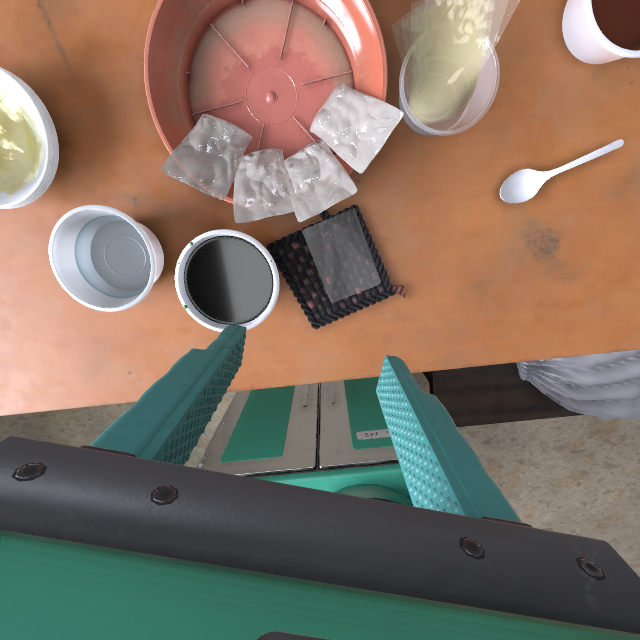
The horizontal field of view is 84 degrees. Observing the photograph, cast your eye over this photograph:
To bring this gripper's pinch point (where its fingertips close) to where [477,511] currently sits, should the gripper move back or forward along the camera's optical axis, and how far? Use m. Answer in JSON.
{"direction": "back", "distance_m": 0.114}

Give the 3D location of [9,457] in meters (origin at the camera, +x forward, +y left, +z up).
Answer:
(0.066, 0.057, -0.025)

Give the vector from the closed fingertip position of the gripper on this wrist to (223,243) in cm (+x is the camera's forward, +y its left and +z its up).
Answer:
(19.4, 10.5, 10.9)

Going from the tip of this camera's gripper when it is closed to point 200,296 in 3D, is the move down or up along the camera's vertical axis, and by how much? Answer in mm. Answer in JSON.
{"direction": "up", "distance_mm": 51}

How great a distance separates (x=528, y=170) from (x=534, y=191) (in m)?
0.026

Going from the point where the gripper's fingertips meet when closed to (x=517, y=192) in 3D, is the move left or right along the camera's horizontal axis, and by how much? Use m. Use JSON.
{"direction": "right", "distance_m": 0.242}

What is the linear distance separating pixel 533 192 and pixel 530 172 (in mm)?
23

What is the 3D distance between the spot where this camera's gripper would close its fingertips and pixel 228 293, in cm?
24.0

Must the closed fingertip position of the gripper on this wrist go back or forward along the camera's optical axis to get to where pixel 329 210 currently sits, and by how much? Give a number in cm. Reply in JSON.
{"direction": "forward", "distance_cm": 23.1}

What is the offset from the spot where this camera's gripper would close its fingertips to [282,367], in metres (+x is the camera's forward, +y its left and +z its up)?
(0.286, 0.048, -0.043)

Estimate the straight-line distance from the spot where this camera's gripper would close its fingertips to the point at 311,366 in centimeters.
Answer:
28.9

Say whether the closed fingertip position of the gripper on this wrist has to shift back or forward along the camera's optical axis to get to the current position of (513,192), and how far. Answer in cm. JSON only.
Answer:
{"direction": "forward", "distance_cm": 22.2}

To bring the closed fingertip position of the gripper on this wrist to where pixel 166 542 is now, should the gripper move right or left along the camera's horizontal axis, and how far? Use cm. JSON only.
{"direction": "left", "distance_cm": 2.0}

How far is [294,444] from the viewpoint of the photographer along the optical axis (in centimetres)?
58.3

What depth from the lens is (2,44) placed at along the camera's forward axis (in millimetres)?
395

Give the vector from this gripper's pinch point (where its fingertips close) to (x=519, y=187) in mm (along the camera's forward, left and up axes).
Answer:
(222, -244, 183)

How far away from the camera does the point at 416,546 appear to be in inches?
2.58

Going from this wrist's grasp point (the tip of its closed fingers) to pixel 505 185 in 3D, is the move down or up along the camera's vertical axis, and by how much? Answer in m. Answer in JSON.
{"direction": "up", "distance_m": 0.183}

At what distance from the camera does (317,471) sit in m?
0.517

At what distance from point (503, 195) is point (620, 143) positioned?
0.142 meters
